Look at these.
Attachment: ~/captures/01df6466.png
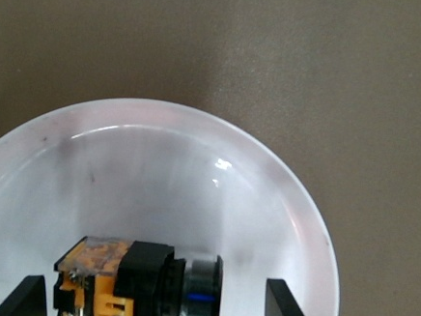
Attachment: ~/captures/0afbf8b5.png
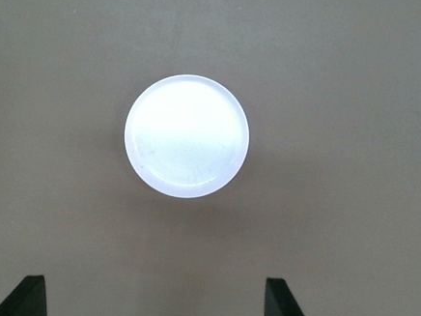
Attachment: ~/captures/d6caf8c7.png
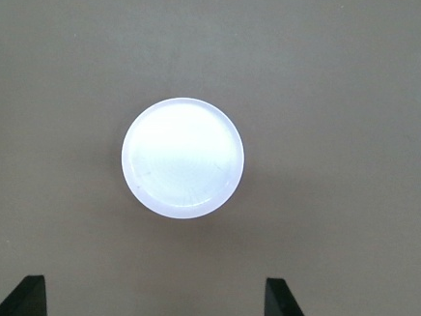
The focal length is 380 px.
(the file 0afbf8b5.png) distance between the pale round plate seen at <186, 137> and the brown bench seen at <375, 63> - 29.7 cm
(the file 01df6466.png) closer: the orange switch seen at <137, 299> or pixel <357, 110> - the orange switch seen at <137, 299>
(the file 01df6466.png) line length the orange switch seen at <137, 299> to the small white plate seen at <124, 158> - 6.1 cm
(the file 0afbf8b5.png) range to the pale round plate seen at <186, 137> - 56.9 cm
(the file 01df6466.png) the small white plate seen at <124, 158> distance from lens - 16.9 cm
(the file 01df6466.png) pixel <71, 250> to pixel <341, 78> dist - 14.5 cm
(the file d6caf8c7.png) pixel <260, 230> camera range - 60.6 cm
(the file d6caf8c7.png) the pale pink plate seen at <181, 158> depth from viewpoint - 57.8 cm
